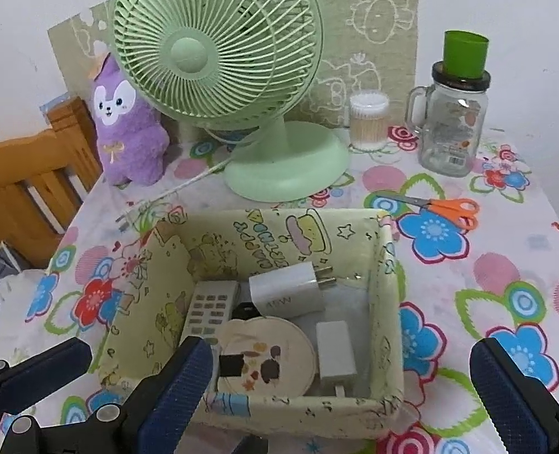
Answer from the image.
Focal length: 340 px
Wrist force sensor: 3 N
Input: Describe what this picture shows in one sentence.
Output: A fabric-lined basket holding several small items sits on a flowery tablecloth, with a pale green fan, a purple owl plush, a glass jar with a green lid and a pair of scissors around it.
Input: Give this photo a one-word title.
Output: Tabletop
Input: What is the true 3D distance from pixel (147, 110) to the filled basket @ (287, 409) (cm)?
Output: 44.4 centimetres
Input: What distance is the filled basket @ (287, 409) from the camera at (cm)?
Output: 16.4 centimetres
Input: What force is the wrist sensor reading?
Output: The wrist force sensor reads 3 N.
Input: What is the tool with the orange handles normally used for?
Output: It is normally used for cutting things such as paper or string.
